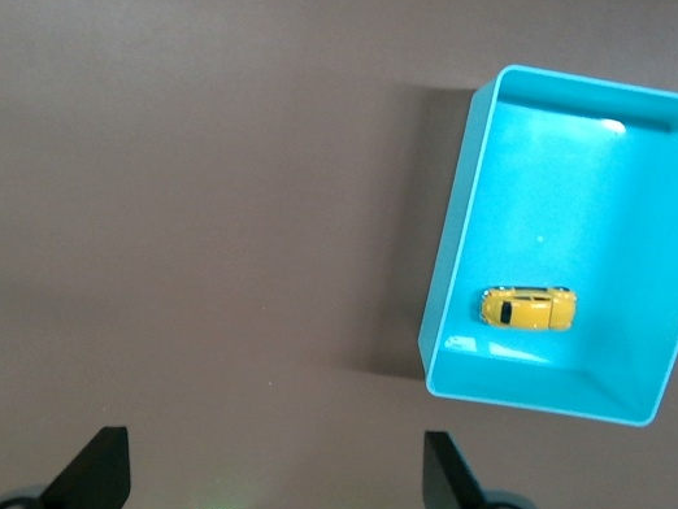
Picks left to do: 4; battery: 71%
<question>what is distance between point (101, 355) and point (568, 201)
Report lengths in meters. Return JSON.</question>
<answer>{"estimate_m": 0.575}</answer>
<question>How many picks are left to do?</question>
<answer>4 picks</answer>
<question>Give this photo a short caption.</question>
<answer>Toy car in a blue bin</answer>
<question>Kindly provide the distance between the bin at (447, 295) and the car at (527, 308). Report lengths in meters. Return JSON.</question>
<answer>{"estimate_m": 0.143}</answer>
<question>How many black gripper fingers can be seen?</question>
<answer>There are two black gripper fingers.</answer>
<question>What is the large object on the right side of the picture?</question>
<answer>It is a blue plastic bin.</answer>
